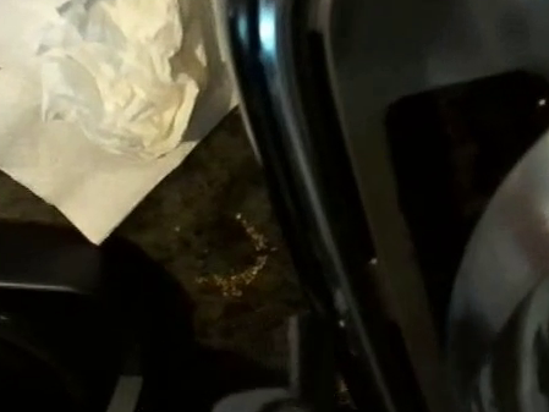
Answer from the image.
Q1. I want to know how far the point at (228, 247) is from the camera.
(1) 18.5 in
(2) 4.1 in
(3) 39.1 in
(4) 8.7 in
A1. 1

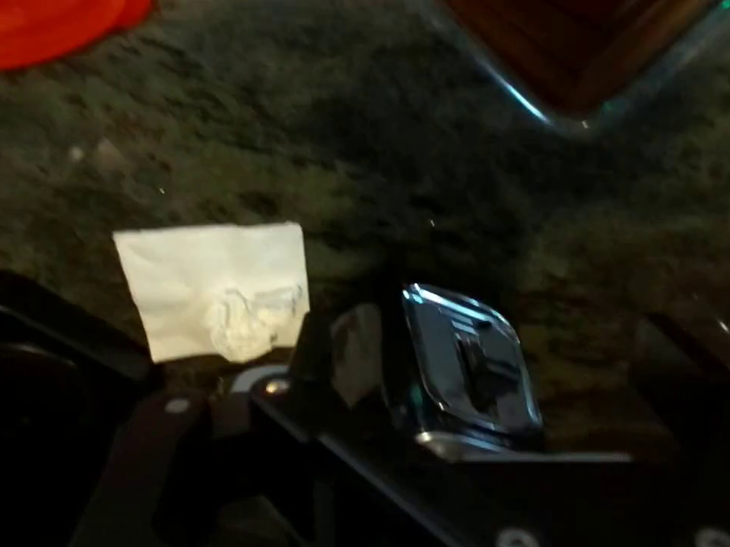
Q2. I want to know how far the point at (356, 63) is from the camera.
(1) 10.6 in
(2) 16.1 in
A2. 2

